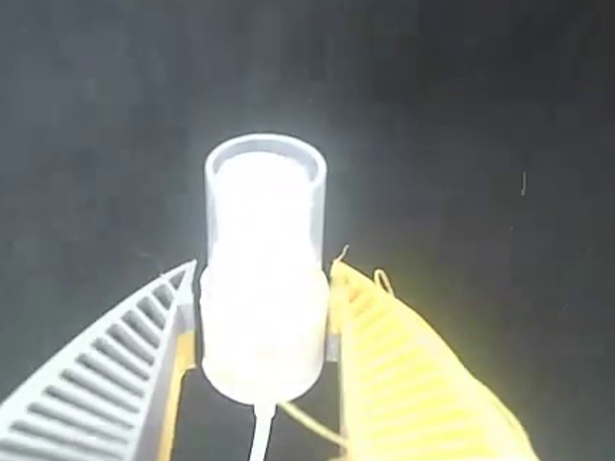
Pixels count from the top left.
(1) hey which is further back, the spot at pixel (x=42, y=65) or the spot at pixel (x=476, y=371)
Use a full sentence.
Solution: Between the spot at pixel (x=42, y=65) and the spot at pixel (x=476, y=371), the object deeper in the scene is the spot at pixel (x=476, y=371).
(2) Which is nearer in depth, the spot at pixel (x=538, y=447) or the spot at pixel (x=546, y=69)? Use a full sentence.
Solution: Between the spot at pixel (x=538, y=447) and the spot at pixel (x=546, y=69), the one that comes first in depth is the spot at pixel (x=546, y=69).
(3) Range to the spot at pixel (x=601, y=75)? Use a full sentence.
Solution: Relative to the camera, the spot at pixel (x=601, y=75) sits at a depth of 17.2 cm.
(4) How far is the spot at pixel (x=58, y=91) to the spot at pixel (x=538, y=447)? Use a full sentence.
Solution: From the spot at pixel (x=58, y=91) to the spot at pixel (x=538, y=447) it is 19.9 cm.
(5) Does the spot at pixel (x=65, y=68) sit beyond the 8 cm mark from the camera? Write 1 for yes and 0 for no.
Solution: 1
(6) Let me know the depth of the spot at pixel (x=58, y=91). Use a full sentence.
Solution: The camera sees the spot at pixel (x=58, y=91) at a depth of 16.7 cm.
